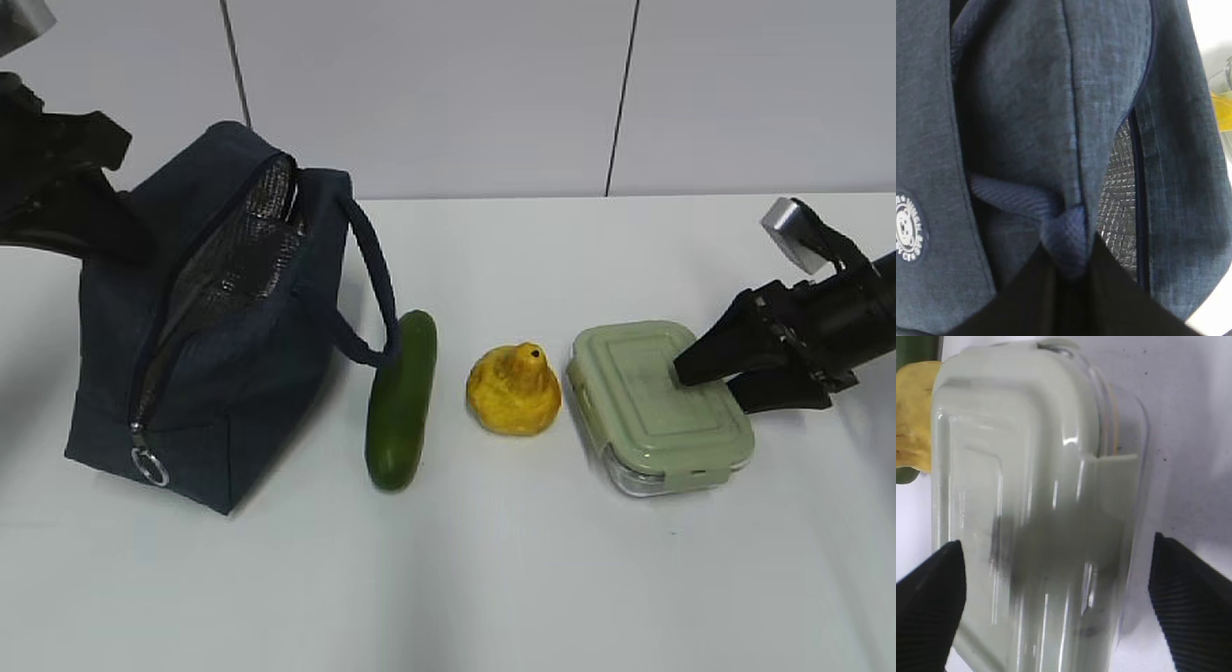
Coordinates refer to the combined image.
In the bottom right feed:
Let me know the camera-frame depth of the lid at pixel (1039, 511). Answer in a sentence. The distance from the camera to the lid at pixel (1039, 511) is 0.101 metres.
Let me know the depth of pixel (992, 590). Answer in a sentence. The distance from the camera to pixel (992, 590) is 0.127 metres.
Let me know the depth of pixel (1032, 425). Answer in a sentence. The distance from the camera to pixel (1032, 425) is 0.096 metres.
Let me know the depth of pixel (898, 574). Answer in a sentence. The distance from the camera to pixel (898, 574) is 0.418 metres.
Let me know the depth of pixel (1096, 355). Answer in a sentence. The distance from the camera to pixel (1096, 355) is 0.157 metres.
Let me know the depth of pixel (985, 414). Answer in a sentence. The distance from the camera to pixel (985, 414) is 0.113 metres.
